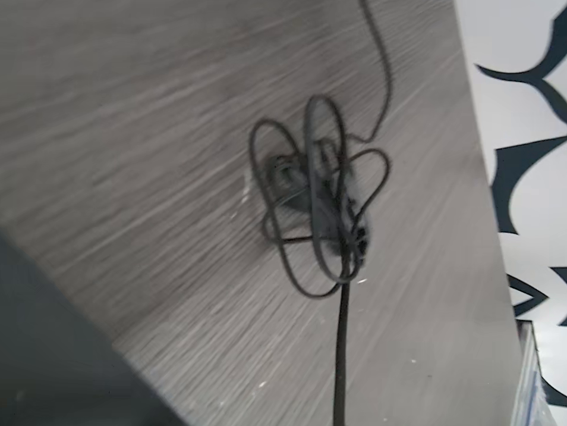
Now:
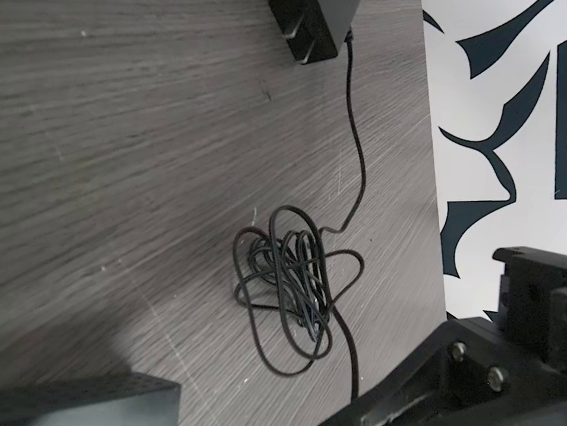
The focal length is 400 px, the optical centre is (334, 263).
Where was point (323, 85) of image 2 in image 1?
[324, 13]
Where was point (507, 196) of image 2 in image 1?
[566, 130]
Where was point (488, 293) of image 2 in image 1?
[559, 248]
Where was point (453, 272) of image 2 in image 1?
[510, 229]
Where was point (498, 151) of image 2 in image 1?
[550, 78]
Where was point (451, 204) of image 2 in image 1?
[500, 152]
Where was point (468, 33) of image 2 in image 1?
out of view
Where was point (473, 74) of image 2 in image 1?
out of view
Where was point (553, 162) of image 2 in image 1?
out of view
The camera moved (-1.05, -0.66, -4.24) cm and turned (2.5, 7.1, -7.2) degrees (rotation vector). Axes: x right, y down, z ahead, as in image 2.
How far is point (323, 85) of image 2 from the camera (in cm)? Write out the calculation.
Match in image 1: (324, 13)
Lens distortion: small, but non-square pixels can throw off triangulation
Depth ≈ 24.4 cm
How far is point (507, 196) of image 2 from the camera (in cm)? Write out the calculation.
Match in image 1: (566, 130)
Lens distortion: small, but non-square pixels can throw off triangulation
Depth ≈ 52.3 cm
